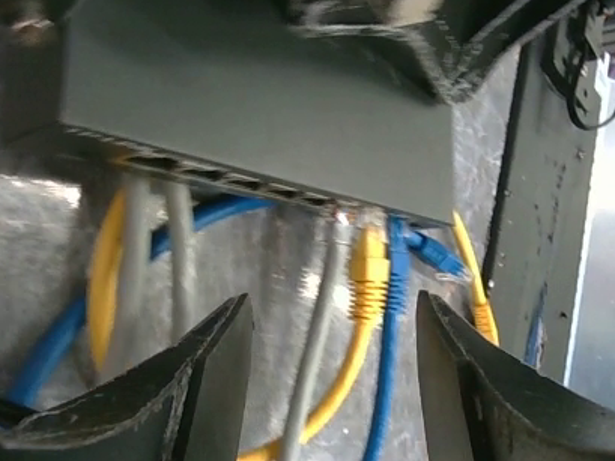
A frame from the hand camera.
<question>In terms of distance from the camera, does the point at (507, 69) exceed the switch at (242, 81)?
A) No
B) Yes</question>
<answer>B) Yes</answer>
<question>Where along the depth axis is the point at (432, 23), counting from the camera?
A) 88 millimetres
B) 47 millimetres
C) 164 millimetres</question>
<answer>C) 164 millimetres</answer>
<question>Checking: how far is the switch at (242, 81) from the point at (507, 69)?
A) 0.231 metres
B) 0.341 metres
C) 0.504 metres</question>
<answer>A) 0.231 metres</answer>
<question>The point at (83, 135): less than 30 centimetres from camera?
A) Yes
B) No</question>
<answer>A) Yes</answer>
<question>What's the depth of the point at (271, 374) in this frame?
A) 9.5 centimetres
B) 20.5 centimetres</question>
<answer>B) 20.5 centimetres</answer>
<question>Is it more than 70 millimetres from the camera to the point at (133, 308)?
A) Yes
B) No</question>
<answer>A) Yes</answer>
